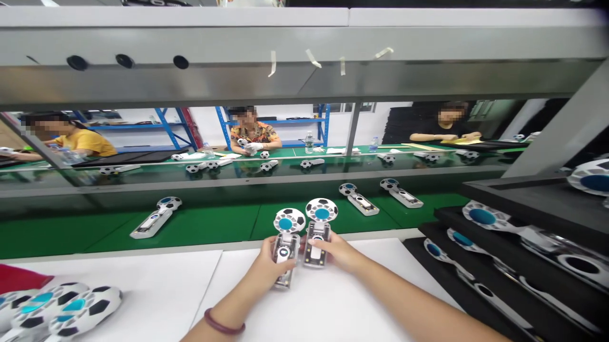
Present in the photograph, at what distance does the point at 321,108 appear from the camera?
3285 millimetres

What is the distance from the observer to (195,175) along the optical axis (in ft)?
2.876

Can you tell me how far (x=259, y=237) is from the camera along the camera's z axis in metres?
0.399

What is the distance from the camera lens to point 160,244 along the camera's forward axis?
0.404 m

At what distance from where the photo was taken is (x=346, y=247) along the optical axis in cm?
29.6

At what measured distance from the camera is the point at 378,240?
36.6 centimetres

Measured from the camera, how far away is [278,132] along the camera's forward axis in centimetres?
352.9
